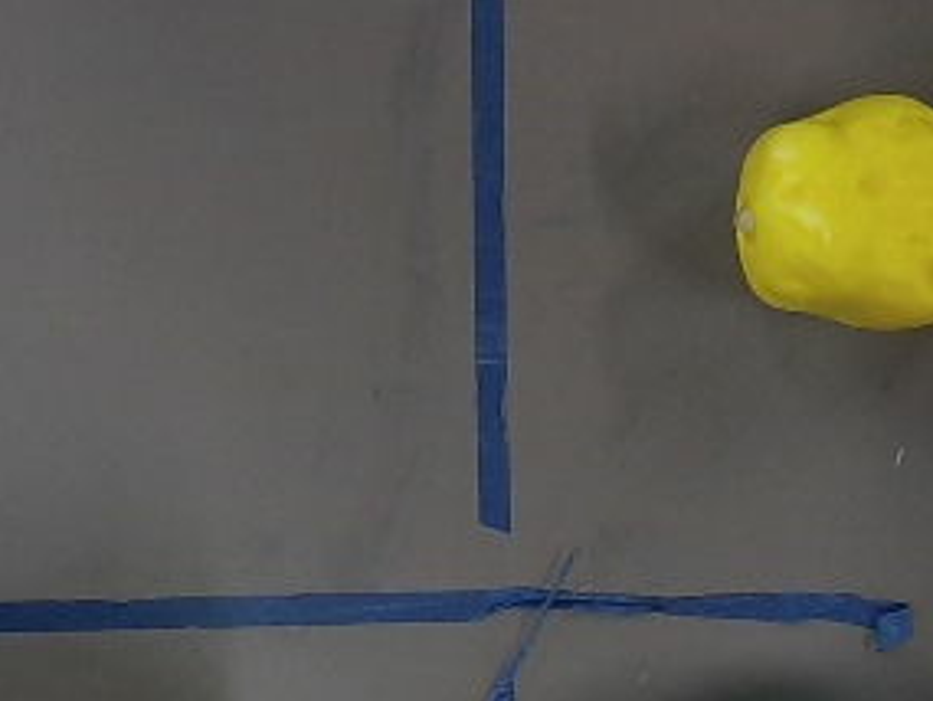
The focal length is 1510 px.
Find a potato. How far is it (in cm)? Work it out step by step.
Location: (895, 214)
Opposite edges: (895, 96), (895, 329)
Size in pixels = 329 - 96 = 233 px
Real size ≈ 6.5 cm
Distance = focal length * real size / size in pixels = 1510 * 6.5 / 233 = 42.1 cm
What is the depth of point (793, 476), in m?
0.480
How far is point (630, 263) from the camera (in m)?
0.474
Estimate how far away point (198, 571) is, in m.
0.480
